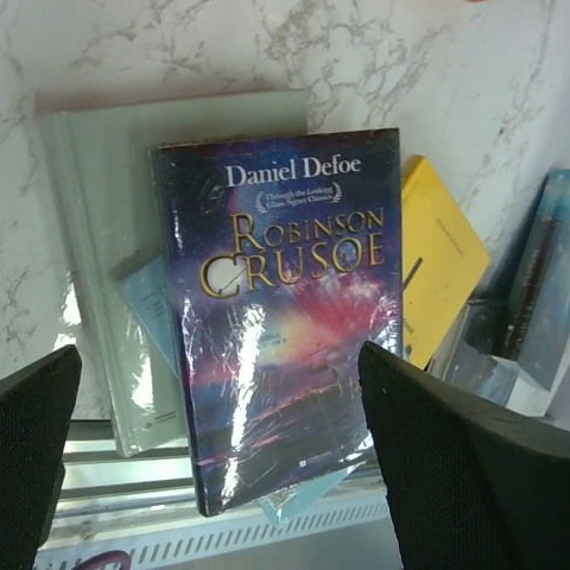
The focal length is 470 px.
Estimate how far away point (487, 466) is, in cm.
7.4
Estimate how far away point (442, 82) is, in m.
0.38
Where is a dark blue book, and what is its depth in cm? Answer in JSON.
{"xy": [283, 228], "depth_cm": 26.0}
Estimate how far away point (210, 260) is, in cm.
24.9
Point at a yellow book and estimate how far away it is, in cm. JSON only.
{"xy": [447, 258], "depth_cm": 37.6}
